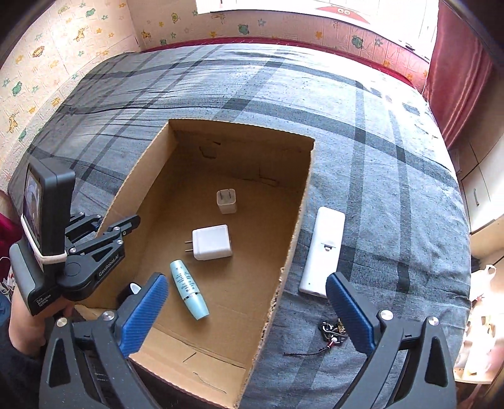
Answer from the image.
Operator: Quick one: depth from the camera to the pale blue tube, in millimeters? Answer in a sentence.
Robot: The z-distance from the camera to the pale blue tube is 229 mm.
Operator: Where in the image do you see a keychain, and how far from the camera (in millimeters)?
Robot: <331, 333>, 212 mm
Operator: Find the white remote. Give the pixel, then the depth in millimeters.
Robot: <321, 252>, 252 mm
